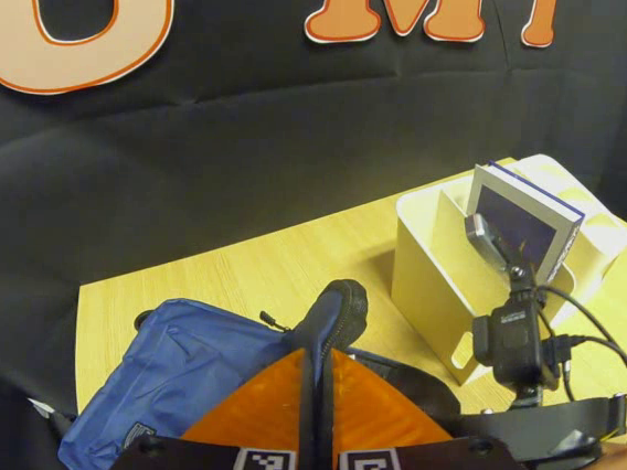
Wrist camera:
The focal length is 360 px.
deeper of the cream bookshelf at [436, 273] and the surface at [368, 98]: The surface at [368, 98].
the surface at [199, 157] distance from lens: 51.4 cm.
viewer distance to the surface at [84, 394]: 42.7 cm.
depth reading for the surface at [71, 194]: 45.9 cm.
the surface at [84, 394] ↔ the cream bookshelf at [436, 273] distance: 57.1 cm.
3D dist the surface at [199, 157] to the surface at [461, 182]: 40.5 cm.
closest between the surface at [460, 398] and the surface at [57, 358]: The surface at [460, 398].
